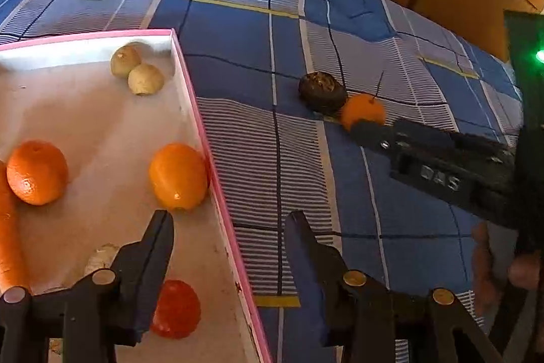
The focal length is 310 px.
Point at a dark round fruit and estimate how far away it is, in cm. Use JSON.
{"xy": [323, 94], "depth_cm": 25.4}
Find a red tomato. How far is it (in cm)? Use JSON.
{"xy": [178, 311], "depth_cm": 12.8}
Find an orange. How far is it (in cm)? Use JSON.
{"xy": [35, 164], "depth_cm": 14.7}
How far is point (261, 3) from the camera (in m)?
0.35
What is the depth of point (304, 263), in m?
0.09
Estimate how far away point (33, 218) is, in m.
0.16
